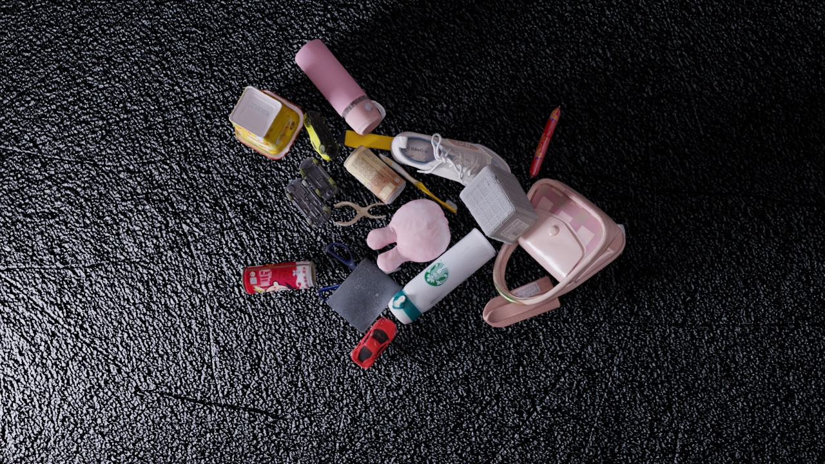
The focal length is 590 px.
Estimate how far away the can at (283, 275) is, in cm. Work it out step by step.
Opposite edges: (242, 280), (315, 273)
Real size ≈ 14.1 cm
Size in pixels = √((315 - 242)² + (280 - 273)²) = 73 px
Distance from the camera = focal length × real size / size in pixels = 590 × 14.1 / 73 = 114.0 cm
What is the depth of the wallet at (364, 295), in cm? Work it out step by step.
Opposite edges: (383, 272), (344, 318)
Real size ≈ 11.9 cm
Size in pixels = √((383 - 344)² + (318 - 272)²) = 60 px
Distance from the camera = focal length × real size / size in pixels = 590 × 11.9 / 60 = 117.0 cm
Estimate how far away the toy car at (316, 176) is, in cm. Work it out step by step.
Opposite edges: (303, 160), (332, 197)
Real size ≈ 9.3 cm
Size in pixels = √((332 - 303)² + (197 - 160)²) = 47 px
Distance from the camera = focal length × real size / size in pixels = 590 × 9.3 / 47 = 116.7 cm
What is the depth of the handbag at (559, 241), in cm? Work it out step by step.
Opposite edges: (581, 195), (510, 303)
Real size ≈ 23.7 cm
Size in pixels = √((581 - 510)² + (303 - 195)²) = 129 px
Distance from the camera = focal length × real size / size in pixels = 590 × 23.7 / 129 = 108.4 cm
